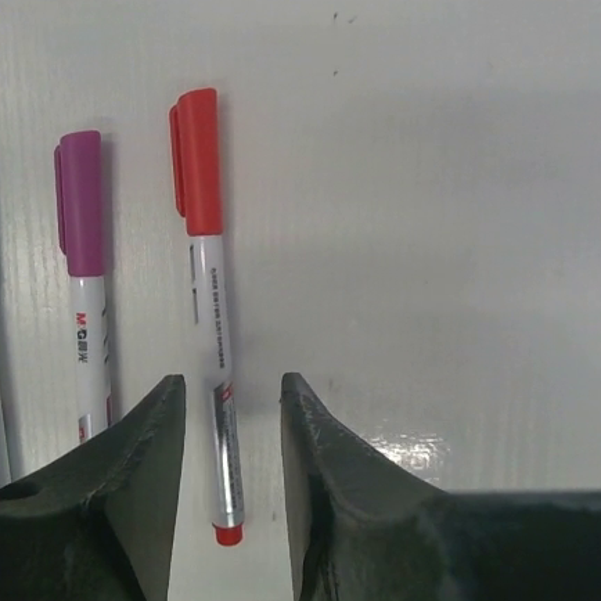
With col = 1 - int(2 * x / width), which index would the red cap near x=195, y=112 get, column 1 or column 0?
column 1
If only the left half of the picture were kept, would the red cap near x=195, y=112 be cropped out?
no
